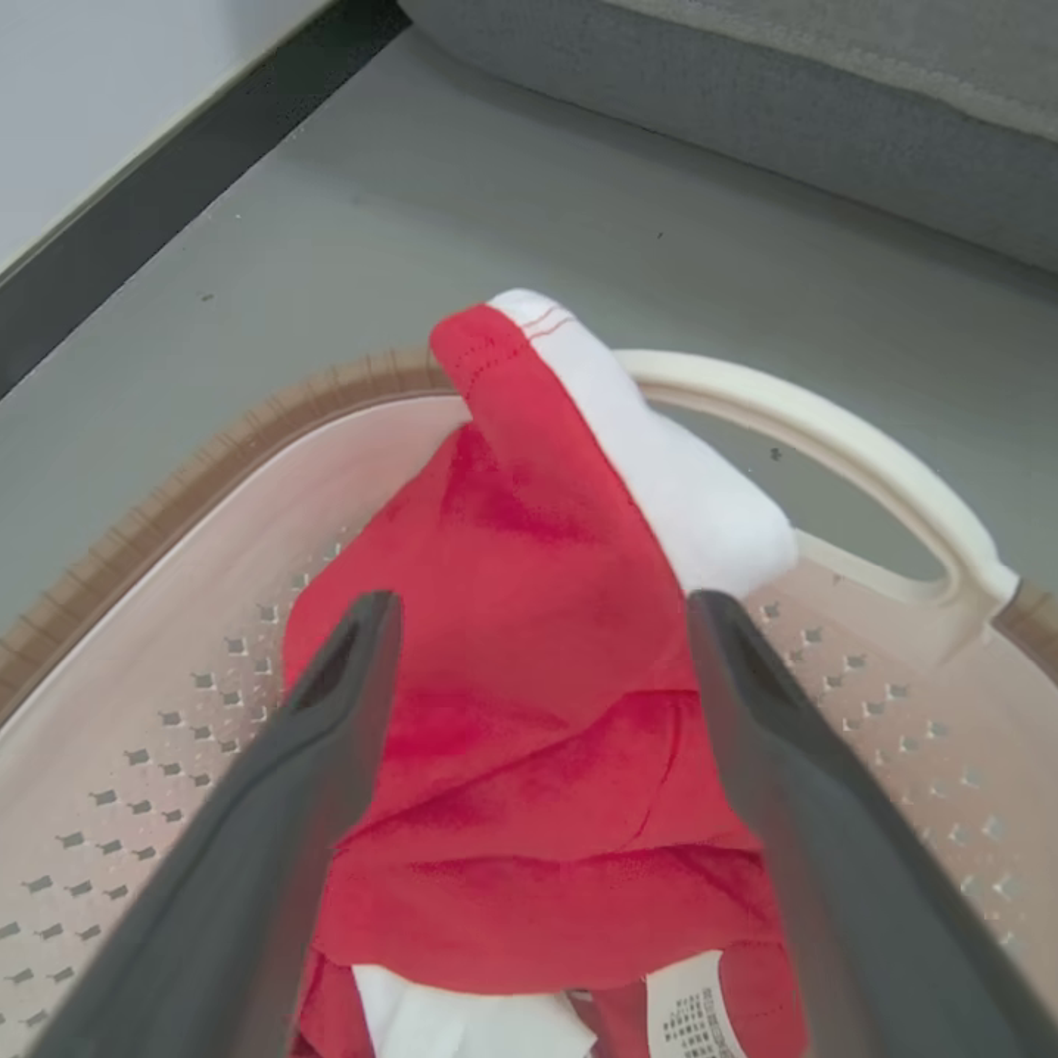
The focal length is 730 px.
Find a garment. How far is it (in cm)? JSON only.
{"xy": [550, 856], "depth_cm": 16.8}
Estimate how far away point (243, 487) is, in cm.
17.2
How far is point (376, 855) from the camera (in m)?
0.164
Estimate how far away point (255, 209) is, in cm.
42.8
